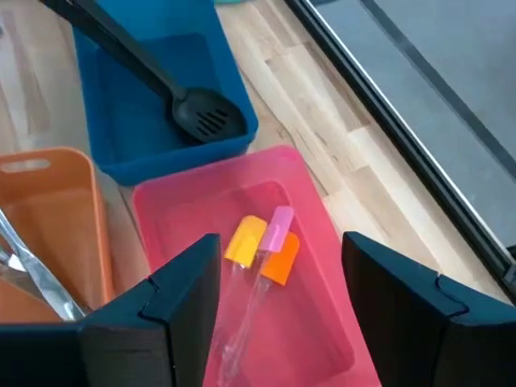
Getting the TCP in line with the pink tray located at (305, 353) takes 4.3 cm to the right and 23.5 cm down.
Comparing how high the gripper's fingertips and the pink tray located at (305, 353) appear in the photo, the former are higher.
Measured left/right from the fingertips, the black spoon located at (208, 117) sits 7.1 cm to the left.
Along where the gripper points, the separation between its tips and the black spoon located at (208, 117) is 34.9 cm.
